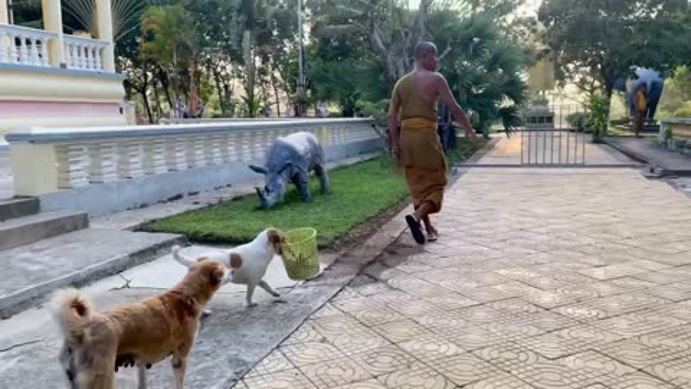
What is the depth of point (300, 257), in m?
4.08
